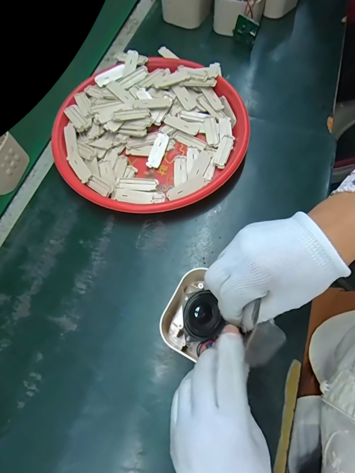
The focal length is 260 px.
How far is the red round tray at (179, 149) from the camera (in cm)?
41.6
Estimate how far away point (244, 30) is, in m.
0.486
